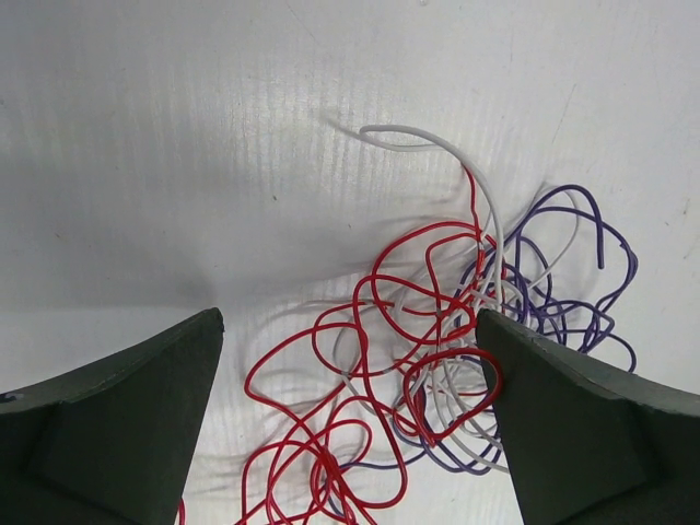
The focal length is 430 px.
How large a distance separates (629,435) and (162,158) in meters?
0.136

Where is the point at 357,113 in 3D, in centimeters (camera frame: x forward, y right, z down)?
(14.8, 0.1, -5.4)

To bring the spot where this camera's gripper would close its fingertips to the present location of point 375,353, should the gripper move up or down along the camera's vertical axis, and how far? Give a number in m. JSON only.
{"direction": "down", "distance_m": 0.019}

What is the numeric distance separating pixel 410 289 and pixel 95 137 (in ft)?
0.405

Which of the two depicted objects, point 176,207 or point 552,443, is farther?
point 176,207

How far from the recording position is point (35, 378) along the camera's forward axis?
0.141 meters

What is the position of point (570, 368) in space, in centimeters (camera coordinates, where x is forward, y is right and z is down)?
(9.0, 4.6, 2.1)

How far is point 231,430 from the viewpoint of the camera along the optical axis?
0.574 feet

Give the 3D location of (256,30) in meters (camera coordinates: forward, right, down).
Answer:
(0.129, -0.029, -0.073)

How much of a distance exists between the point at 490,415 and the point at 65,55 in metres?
0.231

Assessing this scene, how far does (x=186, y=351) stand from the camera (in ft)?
0.385

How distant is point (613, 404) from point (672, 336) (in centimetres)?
24.6

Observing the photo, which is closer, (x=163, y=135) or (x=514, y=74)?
(x=163, y=135)

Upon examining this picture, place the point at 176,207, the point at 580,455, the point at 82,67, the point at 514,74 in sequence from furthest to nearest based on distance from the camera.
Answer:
the point at 514,74 → the point at 176,207 → the point at 82,67 → the point at 580,455

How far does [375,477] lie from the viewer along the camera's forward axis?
0.704ft

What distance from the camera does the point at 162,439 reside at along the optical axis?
0.339 ft

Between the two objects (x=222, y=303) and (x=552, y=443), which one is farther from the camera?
(x=222, y=303)

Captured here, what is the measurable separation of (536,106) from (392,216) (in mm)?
74

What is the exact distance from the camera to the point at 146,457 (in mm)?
95

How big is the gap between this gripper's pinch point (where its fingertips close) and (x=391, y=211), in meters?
0.046

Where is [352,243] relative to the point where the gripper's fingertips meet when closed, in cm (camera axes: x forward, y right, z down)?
(1.5, 0.2, -2.7)

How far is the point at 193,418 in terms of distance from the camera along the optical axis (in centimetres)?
12.2

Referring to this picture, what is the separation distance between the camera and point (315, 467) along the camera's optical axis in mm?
192

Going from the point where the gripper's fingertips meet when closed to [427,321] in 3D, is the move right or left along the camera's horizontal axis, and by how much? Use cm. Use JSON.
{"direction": "right", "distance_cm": 3.4}

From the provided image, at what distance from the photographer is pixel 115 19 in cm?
11.7

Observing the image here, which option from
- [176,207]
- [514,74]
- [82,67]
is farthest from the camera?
[514,74]

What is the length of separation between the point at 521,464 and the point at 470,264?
93 mm
